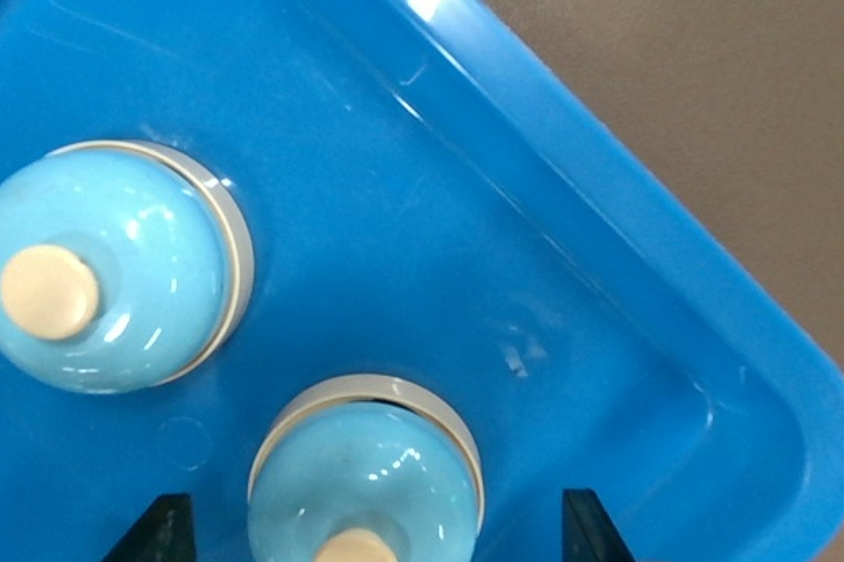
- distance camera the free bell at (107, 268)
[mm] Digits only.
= 132
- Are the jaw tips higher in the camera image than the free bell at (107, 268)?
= no
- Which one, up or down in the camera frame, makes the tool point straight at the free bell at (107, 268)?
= up
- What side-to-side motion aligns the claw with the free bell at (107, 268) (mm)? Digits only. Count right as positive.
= -55
